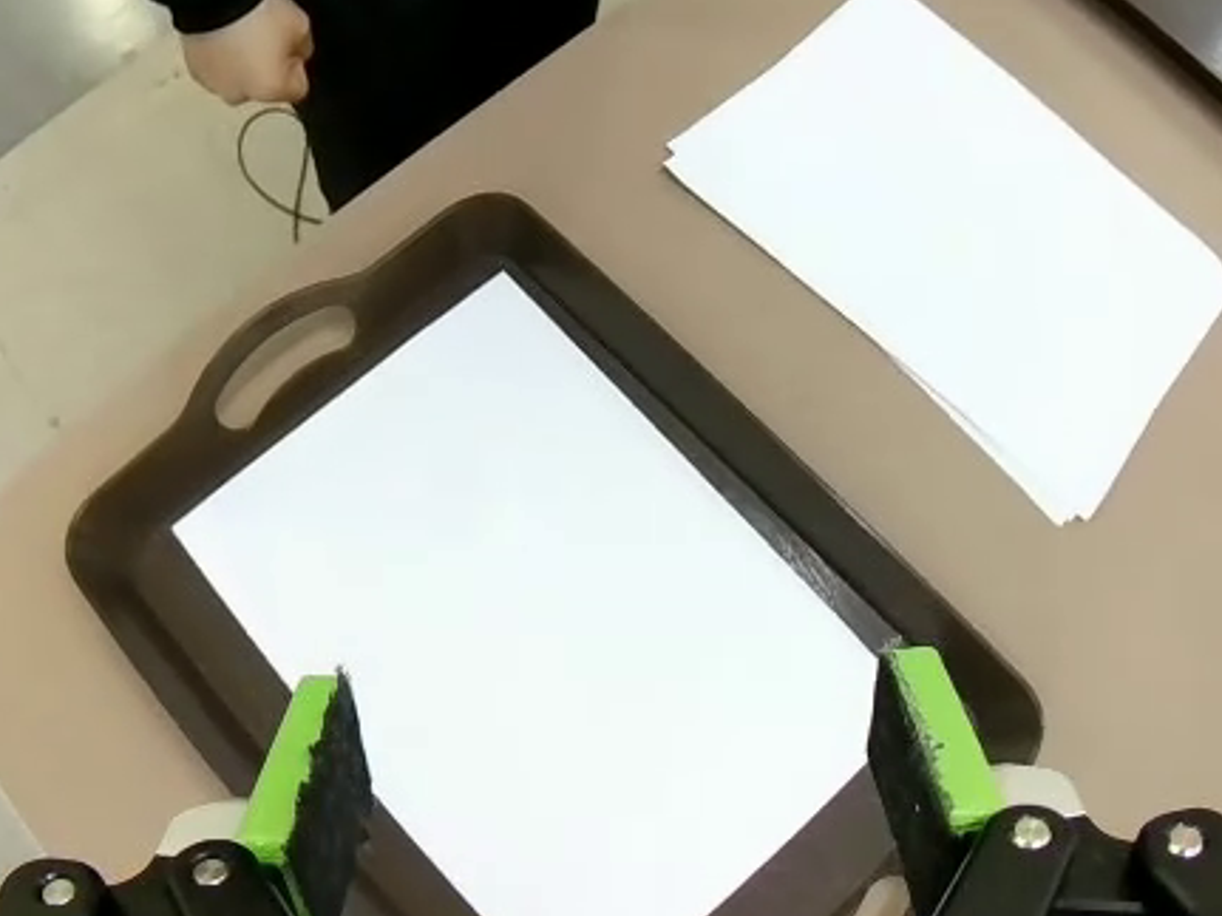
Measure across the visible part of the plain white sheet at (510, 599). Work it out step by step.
Real size ~ 29.7 cm
Opposite edges: (335, 403), (752, 870)
Size in pixels = sqrt((752 - 335)**2 + (870 - 403)**2) = 626 px
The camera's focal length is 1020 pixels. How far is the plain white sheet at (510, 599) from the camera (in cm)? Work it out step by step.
Depth = focal length * real size / size in pixels = 1020 * 29.7 / 626 = 48.4 cm
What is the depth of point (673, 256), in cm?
53.2
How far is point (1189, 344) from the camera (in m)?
0.530
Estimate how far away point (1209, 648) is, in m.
0.468
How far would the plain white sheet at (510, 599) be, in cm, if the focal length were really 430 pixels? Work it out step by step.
Depth = focal length * real size / size in pixels = 430 * 29.7 / 626 = 20.4 cm
